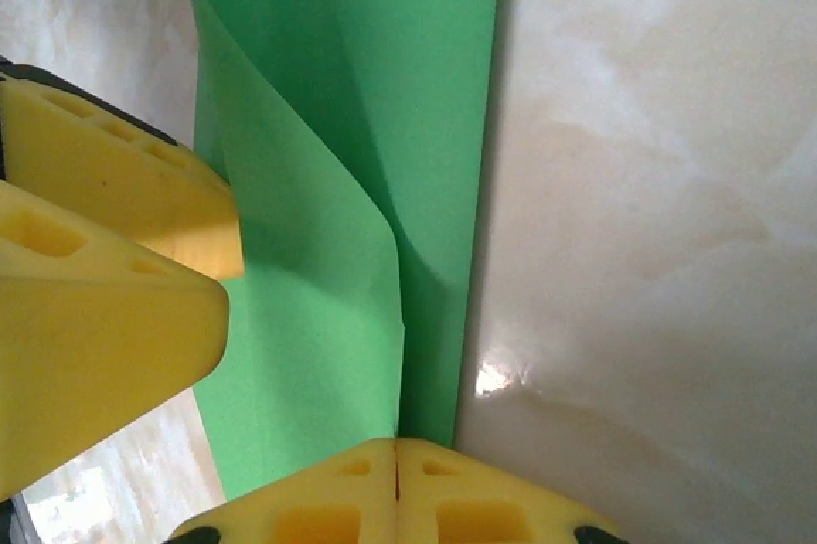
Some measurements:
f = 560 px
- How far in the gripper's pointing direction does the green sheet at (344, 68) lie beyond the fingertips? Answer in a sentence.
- To be level with the green sheet at (344, 68), the gripper must still advance 3.8cm.
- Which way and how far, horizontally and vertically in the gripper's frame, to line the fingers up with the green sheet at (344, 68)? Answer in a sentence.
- Aligning the claw with the green sheet at (344, 68) in the tool frame takes 0.9cm left and 5.9cm up.
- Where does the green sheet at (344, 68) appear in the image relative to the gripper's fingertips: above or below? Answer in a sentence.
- The green sheet at (344, 68) appears above the gripper's fingertips in the image.
